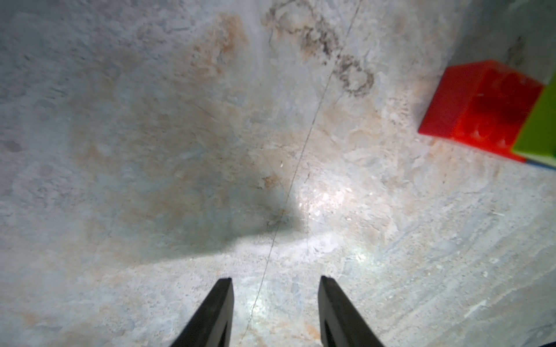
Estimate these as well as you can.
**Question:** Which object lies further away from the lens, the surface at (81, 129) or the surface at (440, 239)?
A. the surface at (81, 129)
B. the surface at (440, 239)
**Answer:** B

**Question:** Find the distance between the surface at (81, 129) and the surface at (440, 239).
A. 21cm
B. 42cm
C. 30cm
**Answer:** A

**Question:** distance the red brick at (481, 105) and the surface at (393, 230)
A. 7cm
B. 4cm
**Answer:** A

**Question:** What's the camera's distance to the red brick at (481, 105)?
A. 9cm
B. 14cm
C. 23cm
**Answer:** A

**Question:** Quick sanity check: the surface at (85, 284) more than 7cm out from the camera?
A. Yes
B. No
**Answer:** A

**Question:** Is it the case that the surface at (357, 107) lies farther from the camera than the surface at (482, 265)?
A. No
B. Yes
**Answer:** A

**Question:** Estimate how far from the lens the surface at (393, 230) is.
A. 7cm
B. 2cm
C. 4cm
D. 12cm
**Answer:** D

